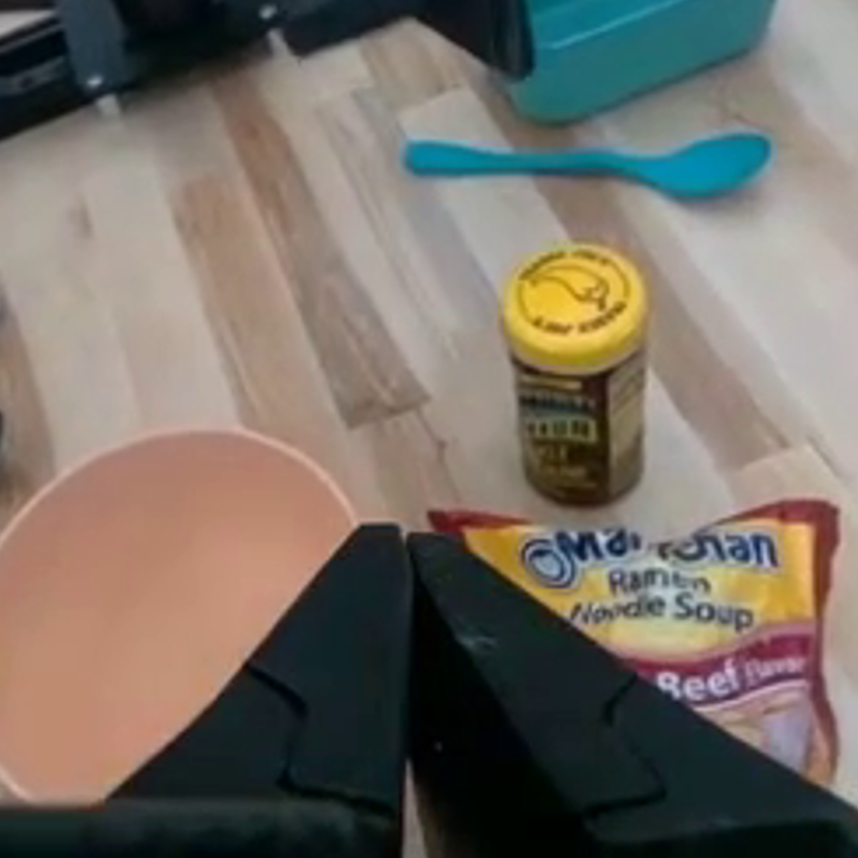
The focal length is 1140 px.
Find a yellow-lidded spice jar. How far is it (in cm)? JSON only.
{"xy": [576, 306], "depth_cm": 38.1}
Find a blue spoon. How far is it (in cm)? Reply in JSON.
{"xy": [702, 169], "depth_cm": 53.7}
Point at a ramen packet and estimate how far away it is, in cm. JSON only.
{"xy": [702, 604], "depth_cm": 36.2}
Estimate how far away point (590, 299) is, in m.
0.381
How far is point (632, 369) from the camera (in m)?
0.391
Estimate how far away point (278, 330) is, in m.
0.548
